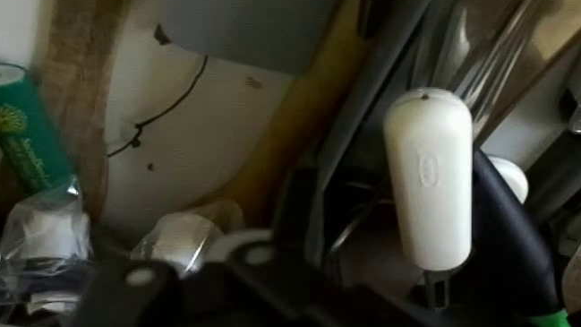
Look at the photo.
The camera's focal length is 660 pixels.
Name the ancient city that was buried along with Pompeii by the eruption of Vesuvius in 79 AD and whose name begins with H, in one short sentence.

The city was Herculaneum.

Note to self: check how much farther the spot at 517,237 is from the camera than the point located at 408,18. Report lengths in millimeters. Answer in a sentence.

Subtracting the depth of the point located at 408,18 from that of the spot at 517,237 gives 101 millimeters.

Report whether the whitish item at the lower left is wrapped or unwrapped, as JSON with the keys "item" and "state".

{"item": "whitish item at lower left", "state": "wrapped"}

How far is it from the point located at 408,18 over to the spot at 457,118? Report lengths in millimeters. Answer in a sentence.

The direct distance between the point located at 408,18 and the spot at 457,118 works out to 43 millimeters.

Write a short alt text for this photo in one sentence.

A blurry close-up of a cluttered group of utensils and household items, with a rounded white handle standing out.

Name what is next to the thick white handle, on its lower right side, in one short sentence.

A long black object with a bright green part at its bottom end is next to the white handle.

